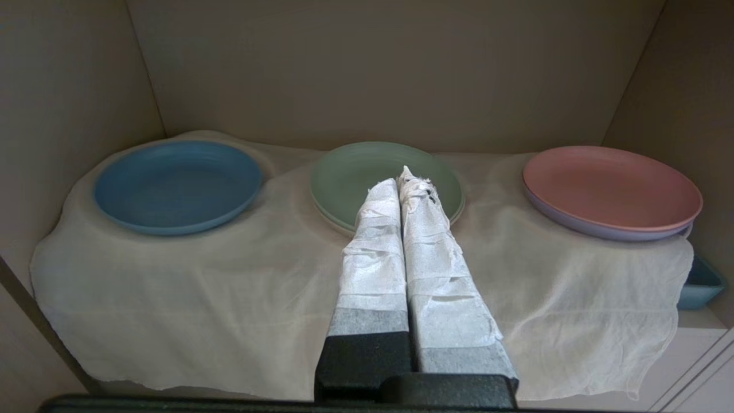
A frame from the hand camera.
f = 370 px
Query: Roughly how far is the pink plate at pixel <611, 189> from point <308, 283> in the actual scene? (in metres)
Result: about 0.406 m
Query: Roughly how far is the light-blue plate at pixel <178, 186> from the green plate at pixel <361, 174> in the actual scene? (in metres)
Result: about 0.239 m
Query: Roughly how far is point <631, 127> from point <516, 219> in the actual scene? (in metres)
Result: about 0.322 m
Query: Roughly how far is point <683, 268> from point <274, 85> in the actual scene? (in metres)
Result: about 0.594 m
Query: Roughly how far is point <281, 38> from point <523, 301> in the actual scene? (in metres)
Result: about 0.495 m
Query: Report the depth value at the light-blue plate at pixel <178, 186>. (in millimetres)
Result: about 477 mm
